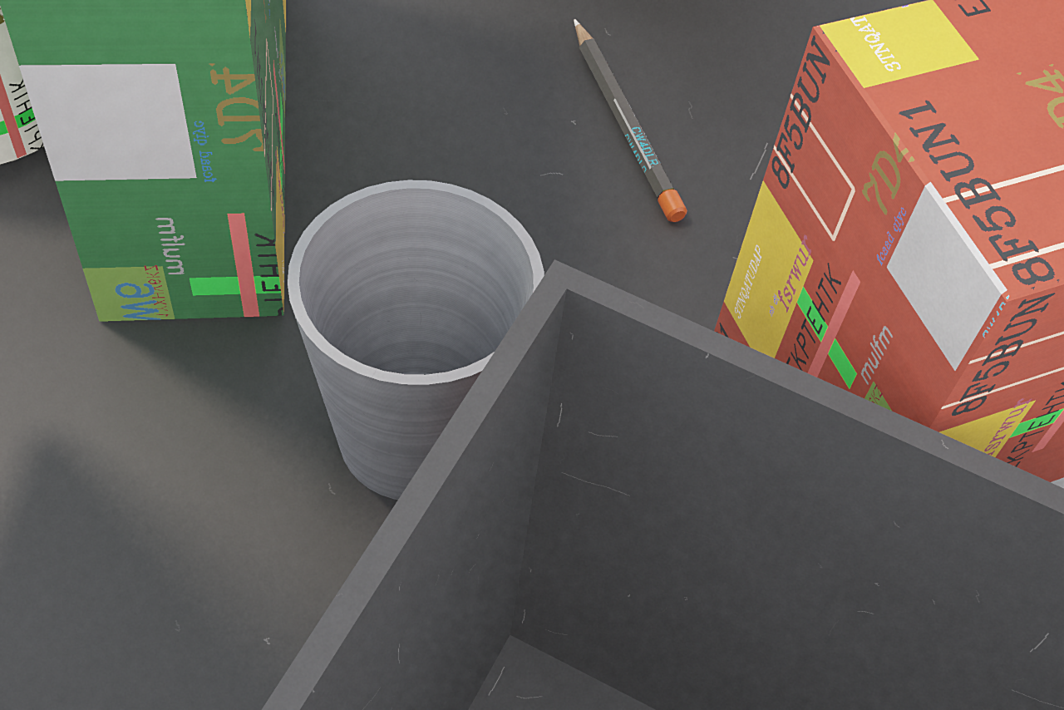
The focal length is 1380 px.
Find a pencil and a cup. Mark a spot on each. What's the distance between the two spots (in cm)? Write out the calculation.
Pencil: at (631, 127), depth ~ 50.9 cm
Cup: at (406, 314), depth ~ 42.4 cm
Difference across the image ~ 10.4 cm
Depth difference = 50.9 - 42.4 = 8.5 cm
Distance = sqrt(difference across the image**2 + depth difference**2) = sqrt(10.4**2 + 8.5**2) = 13.4 cm
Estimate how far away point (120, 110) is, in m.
0.373
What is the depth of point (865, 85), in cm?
25.1
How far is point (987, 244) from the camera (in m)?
0.232
